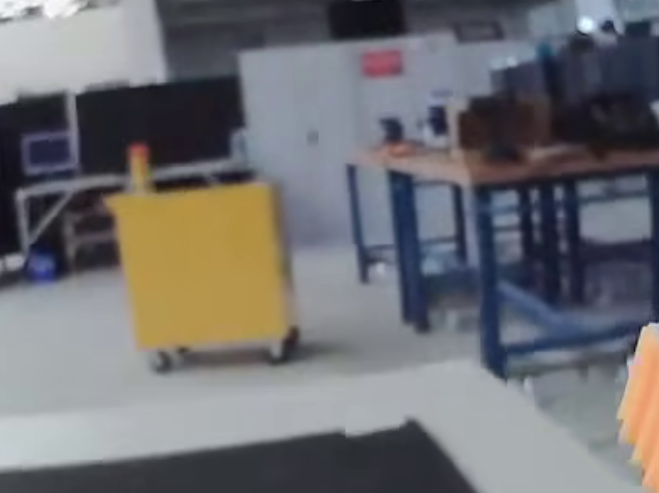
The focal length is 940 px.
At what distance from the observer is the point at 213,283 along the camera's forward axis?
3054 mm

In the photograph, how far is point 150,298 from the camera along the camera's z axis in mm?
3066

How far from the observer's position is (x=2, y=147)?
178.15 inches

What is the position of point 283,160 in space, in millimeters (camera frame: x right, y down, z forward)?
(-234, -444, 4809)

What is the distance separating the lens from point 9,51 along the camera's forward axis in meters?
4.991

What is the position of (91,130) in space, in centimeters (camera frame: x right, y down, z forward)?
(-112.1, -54.8, 427.5)

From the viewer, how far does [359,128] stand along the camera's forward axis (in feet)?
15.791

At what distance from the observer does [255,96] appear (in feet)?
15.703

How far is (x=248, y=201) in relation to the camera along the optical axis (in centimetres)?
300.4

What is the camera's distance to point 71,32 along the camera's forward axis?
16.303ft

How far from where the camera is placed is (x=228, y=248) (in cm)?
303.2
